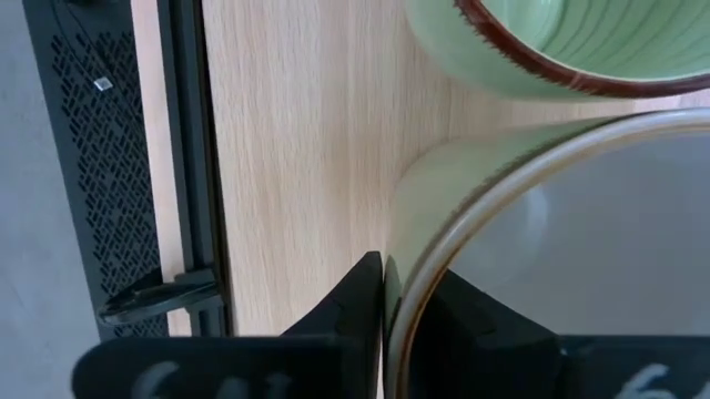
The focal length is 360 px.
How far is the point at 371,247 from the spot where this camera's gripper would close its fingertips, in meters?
0.075

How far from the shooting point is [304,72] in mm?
167

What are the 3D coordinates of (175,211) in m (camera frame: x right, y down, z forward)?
(-0.109, 0.005, 0.214)

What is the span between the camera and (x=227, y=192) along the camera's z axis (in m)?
0.181

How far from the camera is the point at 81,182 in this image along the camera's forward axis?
20.43 inches

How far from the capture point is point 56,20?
0.460 m

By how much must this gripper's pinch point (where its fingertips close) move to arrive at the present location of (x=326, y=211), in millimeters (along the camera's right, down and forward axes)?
(-26, -15, 71)

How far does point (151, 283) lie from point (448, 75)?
0.706 feet

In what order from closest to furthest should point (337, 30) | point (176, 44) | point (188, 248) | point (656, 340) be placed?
point (656, 340), point (337, 30), point (176, 44), point (188, 248)

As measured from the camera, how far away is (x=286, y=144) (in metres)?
0.174

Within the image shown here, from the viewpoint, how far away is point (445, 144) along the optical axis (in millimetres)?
167

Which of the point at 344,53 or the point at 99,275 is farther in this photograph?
the point at 99,275

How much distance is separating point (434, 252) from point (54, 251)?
5.193ft

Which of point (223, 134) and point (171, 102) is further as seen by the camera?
point (171, 102)

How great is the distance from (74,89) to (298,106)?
0.490 meters

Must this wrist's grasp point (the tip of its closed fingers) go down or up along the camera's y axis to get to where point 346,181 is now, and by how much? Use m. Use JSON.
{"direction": "up", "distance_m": 0.030}

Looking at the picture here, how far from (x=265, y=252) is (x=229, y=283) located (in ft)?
0.145

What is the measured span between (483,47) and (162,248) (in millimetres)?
222

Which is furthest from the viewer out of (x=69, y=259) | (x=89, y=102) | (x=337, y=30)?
(x=69, y=259)

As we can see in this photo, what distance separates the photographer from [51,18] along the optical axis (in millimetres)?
460

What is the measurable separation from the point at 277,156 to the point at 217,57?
53 millimetres

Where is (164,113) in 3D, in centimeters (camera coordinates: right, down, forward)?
(-11.4, -5.3, 20.9)

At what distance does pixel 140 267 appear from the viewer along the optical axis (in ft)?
1.782

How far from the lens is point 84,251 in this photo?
54.4 cm

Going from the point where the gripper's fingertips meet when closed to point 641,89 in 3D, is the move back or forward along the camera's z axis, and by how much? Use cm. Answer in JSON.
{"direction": "back", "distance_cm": 4.2}

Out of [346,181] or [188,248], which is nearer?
[346,181]

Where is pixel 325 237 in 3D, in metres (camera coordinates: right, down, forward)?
(-0.017, 0.017, 0.184)
